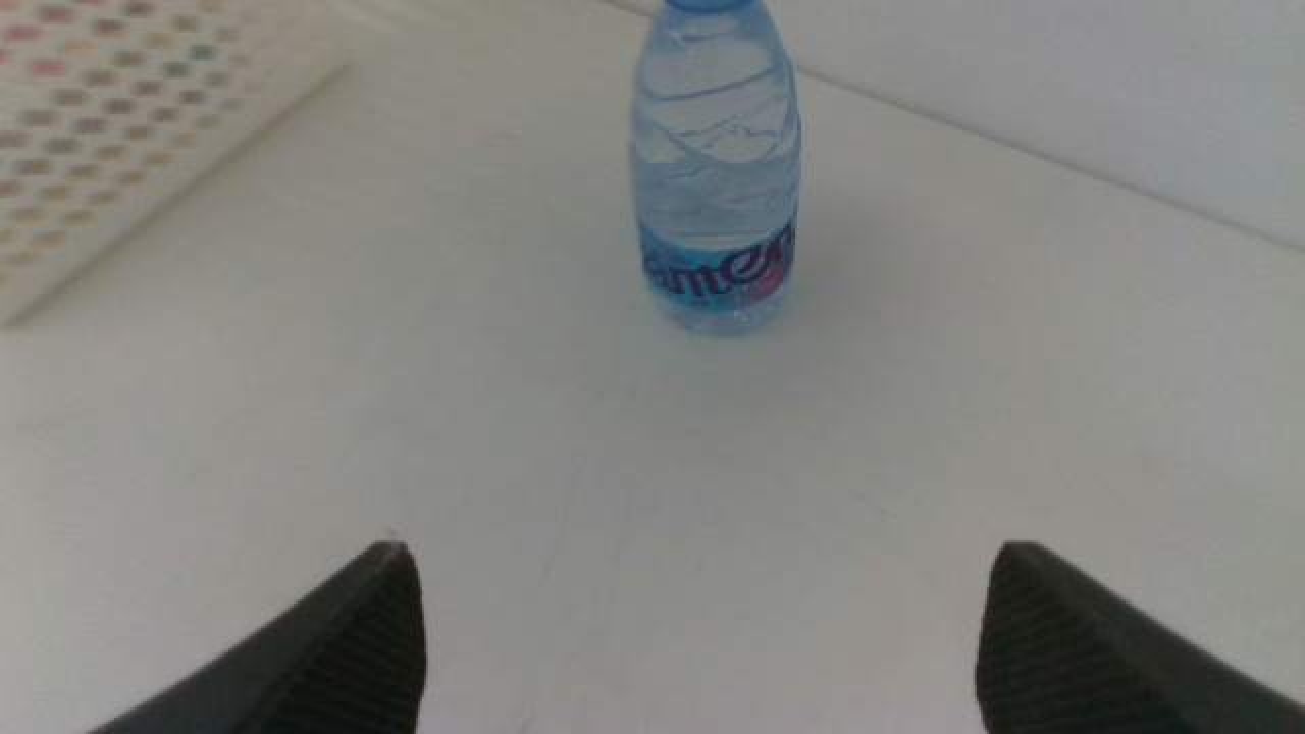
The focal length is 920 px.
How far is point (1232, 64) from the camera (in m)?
0.38
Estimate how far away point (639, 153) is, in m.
0.34
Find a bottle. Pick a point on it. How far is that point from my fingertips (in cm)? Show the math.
Where the fingertips would meet: pixel (703, 610), depth ≈ 11.9 cm
Bottle: pixel (714, 111), depth ≈ 31.5 cm
Forward = object depth − fingertip depth = 31.5 − 11.9 = 19.6 cm
Right of the fingertips ≈ 1.5 cm
Down from the fingertips ≈ -11.8 cm
Total distance = √(forward² + right² + down²) = √(19.6² + 1.5² + (-11.8)²) = 22.9 cm
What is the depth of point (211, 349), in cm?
42.3
